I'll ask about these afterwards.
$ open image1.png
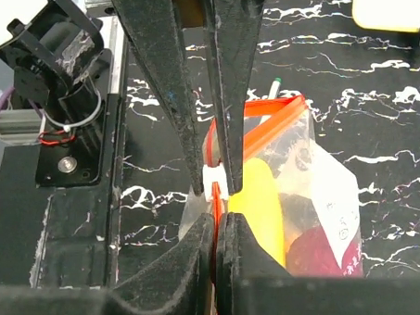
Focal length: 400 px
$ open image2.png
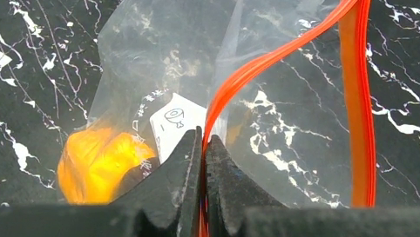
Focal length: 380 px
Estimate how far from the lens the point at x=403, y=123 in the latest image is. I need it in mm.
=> I'd estimate 434 mm.
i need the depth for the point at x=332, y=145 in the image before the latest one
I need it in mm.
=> Approximately 461 mm.
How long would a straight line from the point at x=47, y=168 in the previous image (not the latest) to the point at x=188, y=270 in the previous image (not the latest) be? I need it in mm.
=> Around 408 mm, point to point.
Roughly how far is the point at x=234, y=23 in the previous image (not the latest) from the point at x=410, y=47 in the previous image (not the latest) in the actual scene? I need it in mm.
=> About 492 mm, straight-line.
